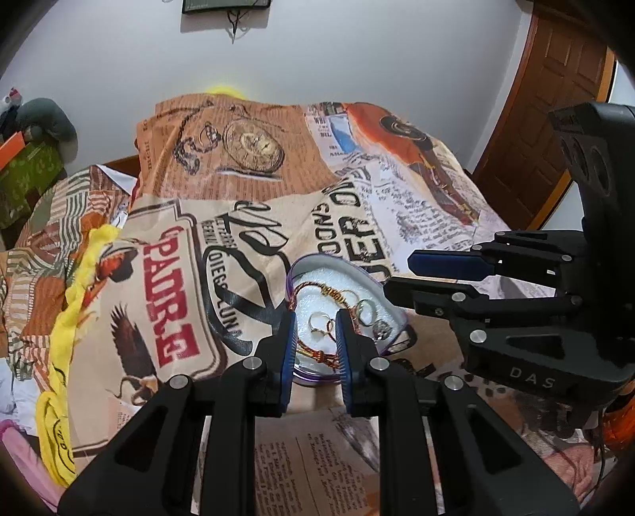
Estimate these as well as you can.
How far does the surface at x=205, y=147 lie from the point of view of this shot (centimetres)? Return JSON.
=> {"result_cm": 35.8}
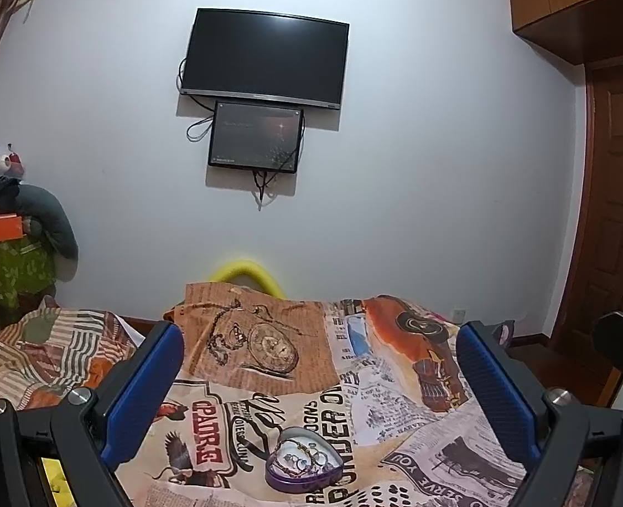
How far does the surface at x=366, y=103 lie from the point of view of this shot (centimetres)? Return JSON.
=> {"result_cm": 151.8}
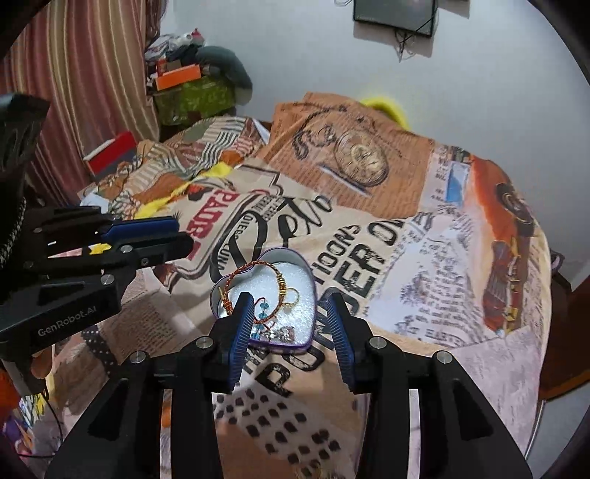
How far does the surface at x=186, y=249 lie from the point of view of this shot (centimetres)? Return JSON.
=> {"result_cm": 14.0}
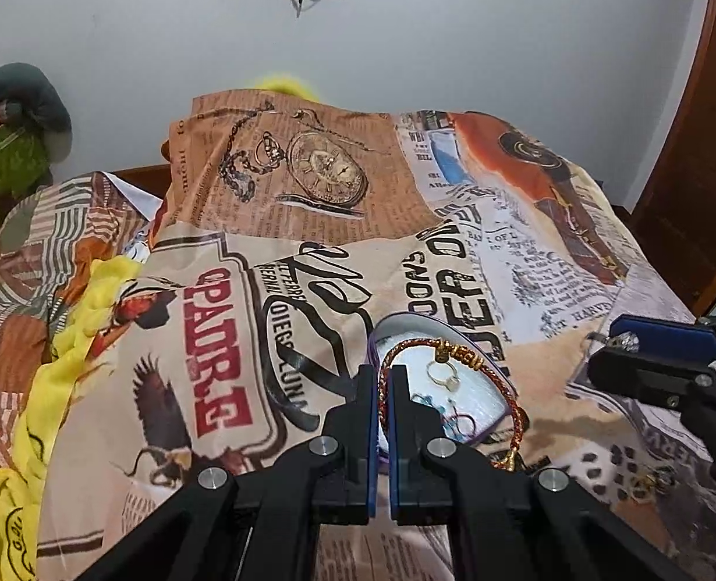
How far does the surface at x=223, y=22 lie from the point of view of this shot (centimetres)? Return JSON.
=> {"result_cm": 91.3}
